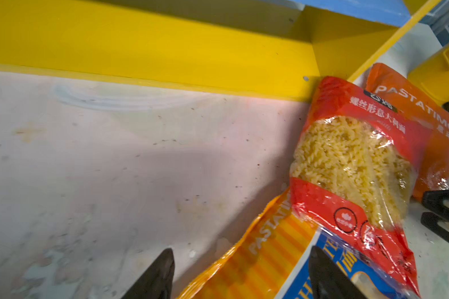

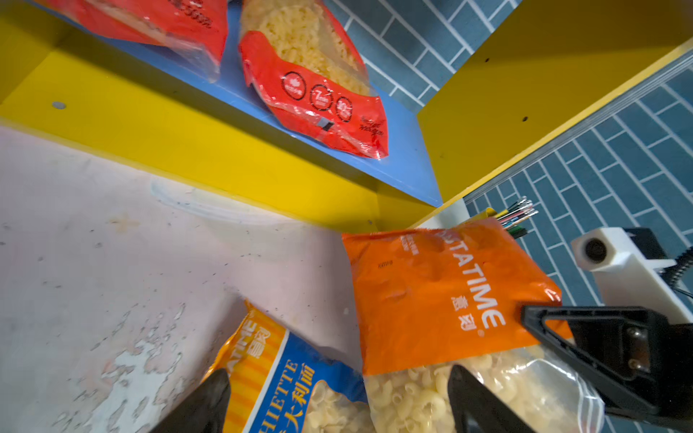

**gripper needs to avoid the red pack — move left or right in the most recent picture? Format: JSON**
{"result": "right"}

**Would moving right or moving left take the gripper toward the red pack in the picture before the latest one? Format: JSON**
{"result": "right"}

